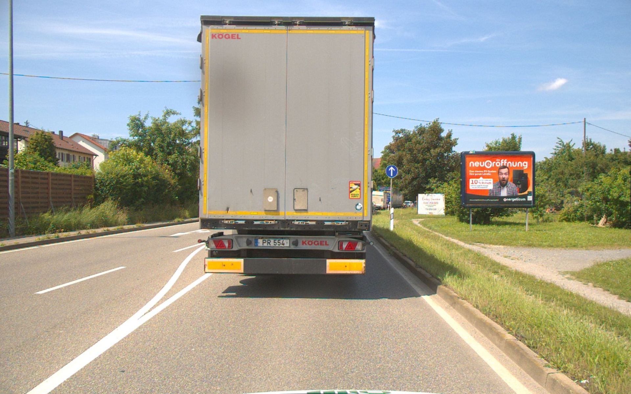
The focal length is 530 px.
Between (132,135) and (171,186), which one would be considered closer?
(171,186)

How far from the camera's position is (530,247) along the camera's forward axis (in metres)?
21.4

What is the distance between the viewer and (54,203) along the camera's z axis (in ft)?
64.3

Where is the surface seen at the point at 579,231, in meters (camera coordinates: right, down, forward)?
(13.12, 1.82, 26.87)

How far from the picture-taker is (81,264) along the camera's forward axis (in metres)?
11.3

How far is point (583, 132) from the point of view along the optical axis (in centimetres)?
6886

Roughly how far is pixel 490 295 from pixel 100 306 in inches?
210

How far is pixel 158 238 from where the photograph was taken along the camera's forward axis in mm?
17873

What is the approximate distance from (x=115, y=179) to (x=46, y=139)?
42.0m

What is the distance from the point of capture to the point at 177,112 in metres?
33.7

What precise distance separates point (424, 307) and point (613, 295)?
5536 millimetres

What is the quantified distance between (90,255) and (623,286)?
12.1m

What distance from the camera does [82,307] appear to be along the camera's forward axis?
7.12 metres

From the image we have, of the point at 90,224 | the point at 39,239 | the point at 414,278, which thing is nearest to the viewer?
the point at 414,278

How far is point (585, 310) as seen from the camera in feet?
29.6

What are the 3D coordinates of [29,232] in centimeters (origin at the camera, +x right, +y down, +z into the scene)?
(-942, 119, 1719)

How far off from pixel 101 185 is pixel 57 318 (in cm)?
1792

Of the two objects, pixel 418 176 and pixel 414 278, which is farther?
pixel 418 176

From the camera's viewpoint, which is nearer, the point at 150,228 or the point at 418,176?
the point at 150,228

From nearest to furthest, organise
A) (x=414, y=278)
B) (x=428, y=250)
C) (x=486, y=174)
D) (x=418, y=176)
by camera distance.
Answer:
(x=414, y=278), (x=428, y=250), (x=486, y=174), (x=418, y=176)

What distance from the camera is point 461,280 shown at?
808 cm

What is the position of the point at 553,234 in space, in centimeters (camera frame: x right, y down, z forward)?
(1107, 183, 2522)

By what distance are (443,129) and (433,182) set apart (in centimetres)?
627
